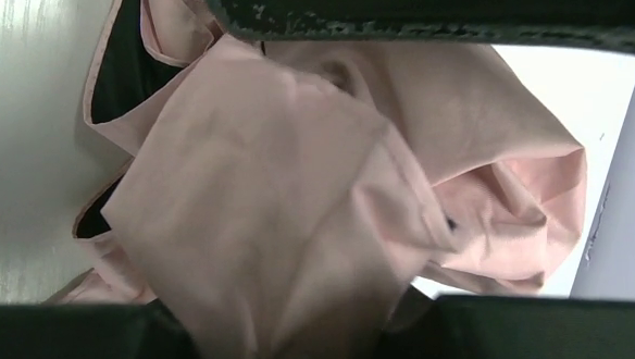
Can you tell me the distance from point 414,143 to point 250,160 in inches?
1.19

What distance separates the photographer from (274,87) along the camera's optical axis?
81mm

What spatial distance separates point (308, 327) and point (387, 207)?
2.2 cm

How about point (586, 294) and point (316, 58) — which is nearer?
point (316, 58)

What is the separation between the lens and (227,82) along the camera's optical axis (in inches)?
3.33

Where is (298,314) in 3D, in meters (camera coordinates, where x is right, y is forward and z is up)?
(-0.003, 0.066, -0.019)

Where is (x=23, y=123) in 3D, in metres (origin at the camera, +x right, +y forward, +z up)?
(-0.078, 0.122, 0.015)

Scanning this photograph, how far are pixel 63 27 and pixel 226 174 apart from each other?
0.08 metres

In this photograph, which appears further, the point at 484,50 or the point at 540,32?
the point at 484,50

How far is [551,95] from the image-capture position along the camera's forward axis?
37.9 centimetres

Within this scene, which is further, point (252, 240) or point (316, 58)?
point (316, 58)

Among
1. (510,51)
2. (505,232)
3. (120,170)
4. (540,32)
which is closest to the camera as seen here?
(540,32)

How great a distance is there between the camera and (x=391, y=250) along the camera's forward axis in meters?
0.07

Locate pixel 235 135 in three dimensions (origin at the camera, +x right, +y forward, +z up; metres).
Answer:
(-0.014, 0.078, 0.007)

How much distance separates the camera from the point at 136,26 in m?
0.13

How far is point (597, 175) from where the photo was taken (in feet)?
1.80

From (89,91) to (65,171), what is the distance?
0.02m

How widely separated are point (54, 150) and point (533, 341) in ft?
0.43

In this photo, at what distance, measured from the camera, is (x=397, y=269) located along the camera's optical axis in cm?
7.2

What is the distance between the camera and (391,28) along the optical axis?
0.08m

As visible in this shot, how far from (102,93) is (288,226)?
0.09 meters

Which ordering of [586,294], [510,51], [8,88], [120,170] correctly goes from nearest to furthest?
1. [8,88]
2. [120,170]
3. [510,51]
4. [586,294]

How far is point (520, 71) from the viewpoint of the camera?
32.7cm
